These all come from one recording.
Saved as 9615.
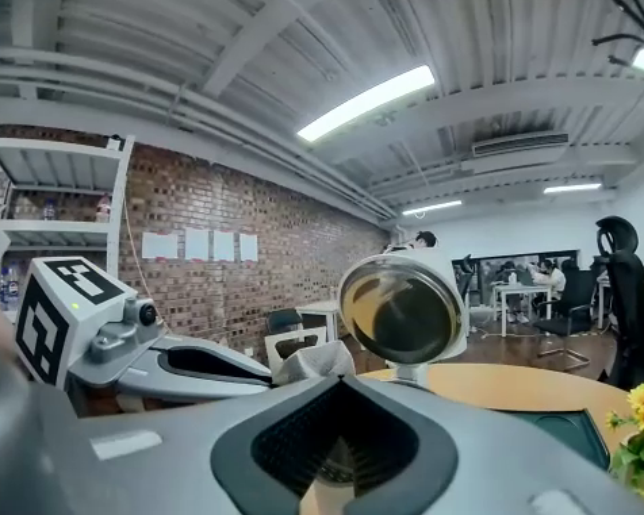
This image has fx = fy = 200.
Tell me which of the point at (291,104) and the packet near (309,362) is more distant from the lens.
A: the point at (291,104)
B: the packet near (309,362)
A: the point at (291,104)
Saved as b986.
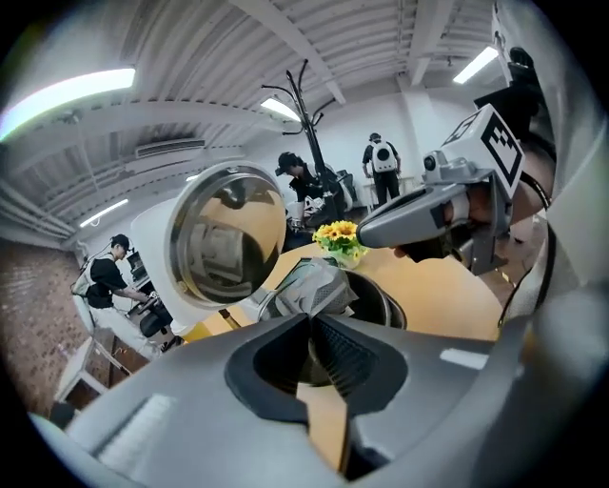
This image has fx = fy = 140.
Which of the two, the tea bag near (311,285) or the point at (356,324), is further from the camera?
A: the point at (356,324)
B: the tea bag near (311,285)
B: the tea bag near (311,285)
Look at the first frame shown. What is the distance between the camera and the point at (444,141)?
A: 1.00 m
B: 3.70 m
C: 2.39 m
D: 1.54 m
C: 2.39 m
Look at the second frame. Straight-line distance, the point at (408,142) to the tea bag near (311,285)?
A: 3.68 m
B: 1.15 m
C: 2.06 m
A: 3.68 m
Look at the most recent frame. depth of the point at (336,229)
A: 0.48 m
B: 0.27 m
A: 0.48 m
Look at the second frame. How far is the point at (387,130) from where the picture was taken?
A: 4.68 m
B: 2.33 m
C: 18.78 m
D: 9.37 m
B: 2.33 m
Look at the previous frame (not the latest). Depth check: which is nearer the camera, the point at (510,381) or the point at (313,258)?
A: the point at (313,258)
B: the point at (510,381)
B: the point at (510,381)
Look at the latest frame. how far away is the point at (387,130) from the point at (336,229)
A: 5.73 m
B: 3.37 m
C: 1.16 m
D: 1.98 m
B: 3.37 m
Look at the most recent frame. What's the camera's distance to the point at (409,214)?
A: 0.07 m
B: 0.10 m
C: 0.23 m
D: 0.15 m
B: 0.10 m
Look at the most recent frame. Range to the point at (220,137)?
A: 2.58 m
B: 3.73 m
A: 2.58 m
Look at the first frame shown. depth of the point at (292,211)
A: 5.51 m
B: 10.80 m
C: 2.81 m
C: 2.81 m
